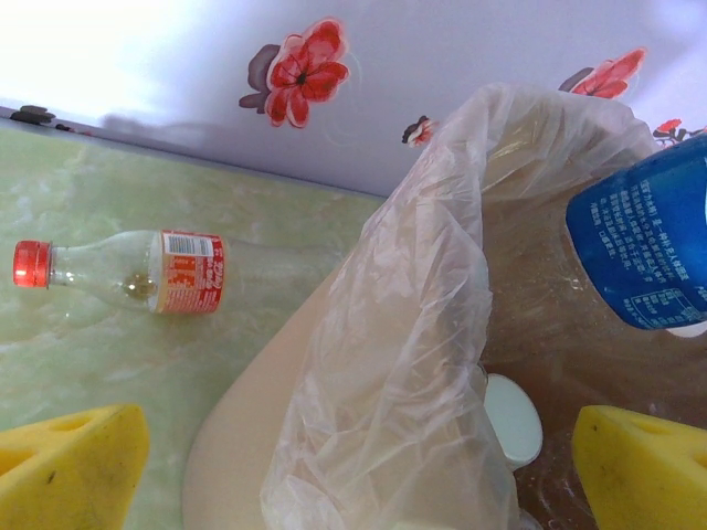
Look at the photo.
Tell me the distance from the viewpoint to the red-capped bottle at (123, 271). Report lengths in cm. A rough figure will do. Looks like 32cm.
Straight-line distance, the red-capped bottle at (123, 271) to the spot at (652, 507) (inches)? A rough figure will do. 13in or so.
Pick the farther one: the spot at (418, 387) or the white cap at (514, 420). The white cap at (514, 420) sits farther back.
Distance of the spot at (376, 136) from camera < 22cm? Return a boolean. false
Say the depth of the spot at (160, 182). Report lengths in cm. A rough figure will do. The camera is 40cm from the spot at (160, 182).
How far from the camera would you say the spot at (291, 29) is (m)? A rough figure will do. 0.36m.
